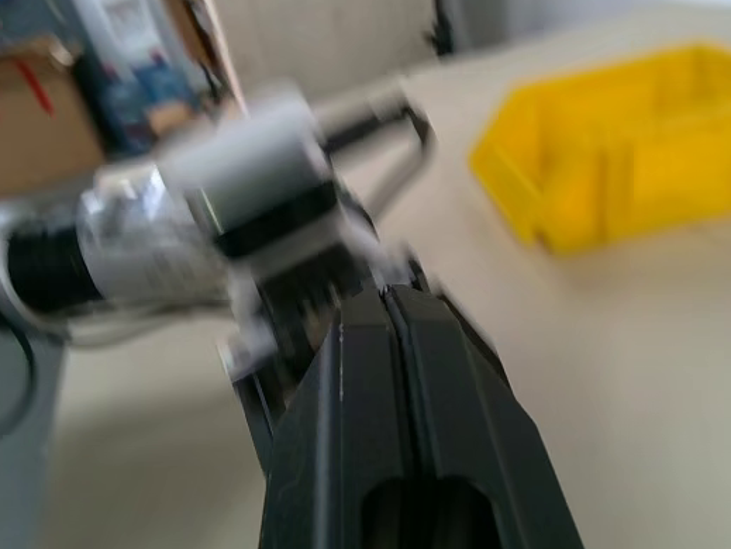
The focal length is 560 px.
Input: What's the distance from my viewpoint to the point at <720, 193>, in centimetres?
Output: 33.6 cm
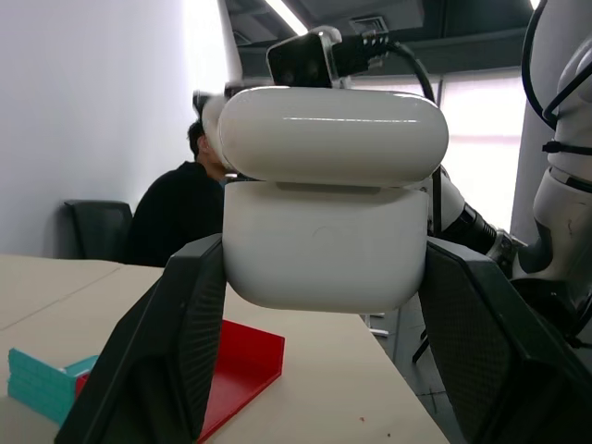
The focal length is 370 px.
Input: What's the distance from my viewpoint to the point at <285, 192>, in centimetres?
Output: 8.7 cm
